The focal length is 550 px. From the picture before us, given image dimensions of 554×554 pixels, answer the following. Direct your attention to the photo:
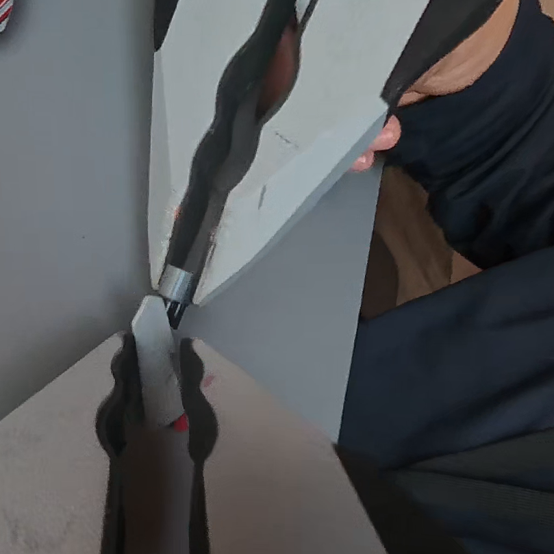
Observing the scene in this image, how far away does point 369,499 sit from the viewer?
3.31 inches

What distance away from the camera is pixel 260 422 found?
99 mm

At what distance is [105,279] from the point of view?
0.150 m

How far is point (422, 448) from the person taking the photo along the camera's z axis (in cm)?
29.4

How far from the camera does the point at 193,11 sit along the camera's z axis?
0.161 metres

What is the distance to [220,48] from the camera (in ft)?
0.517

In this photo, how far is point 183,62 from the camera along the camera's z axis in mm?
157

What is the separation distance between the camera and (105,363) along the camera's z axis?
111 mm

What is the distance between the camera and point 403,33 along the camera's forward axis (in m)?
0.153
